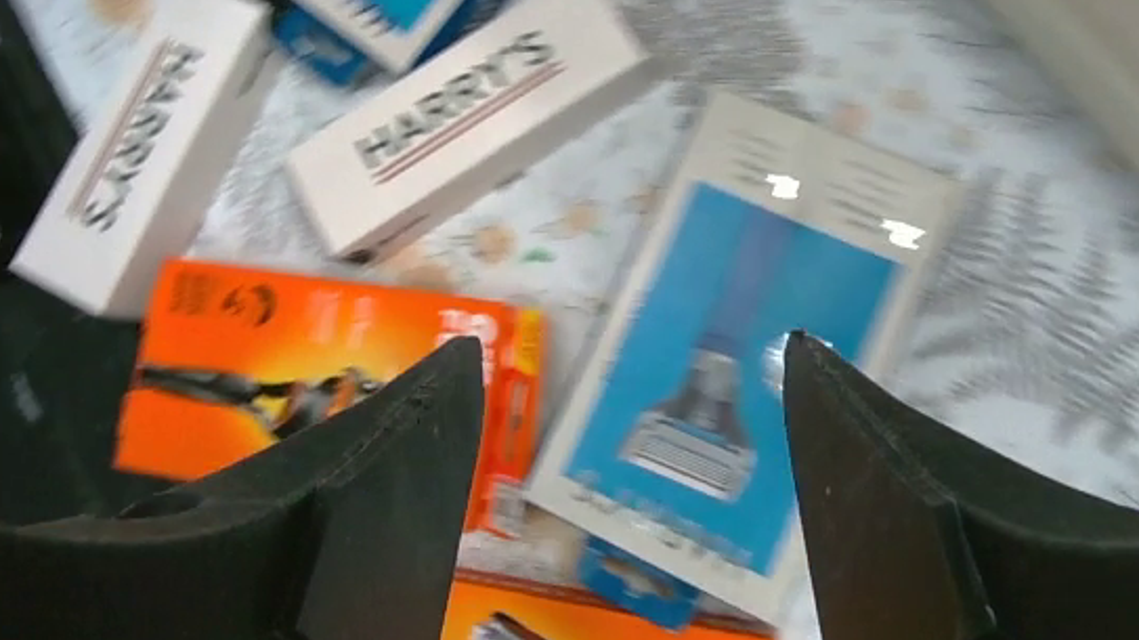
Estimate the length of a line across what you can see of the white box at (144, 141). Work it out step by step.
Actual size ≈ 6.1 cm
Edge pixels: (101, 117), (218, 182)
Apparent size = √((218 - 101)² + (182 - 117)²) = 134 px
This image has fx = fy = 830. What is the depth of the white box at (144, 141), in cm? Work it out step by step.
Distance from the camera = focal length × actual size / apparent size = 830 × 6.1 / 134 = 37.8 cm
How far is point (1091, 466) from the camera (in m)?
0.330
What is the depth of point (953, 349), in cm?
34.6
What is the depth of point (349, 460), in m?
0.088
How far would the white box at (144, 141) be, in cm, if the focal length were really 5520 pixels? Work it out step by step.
Distance from the camera = focal length × actual size / apparent size = 5520 × 6.1 / 134 = 251.3 cm
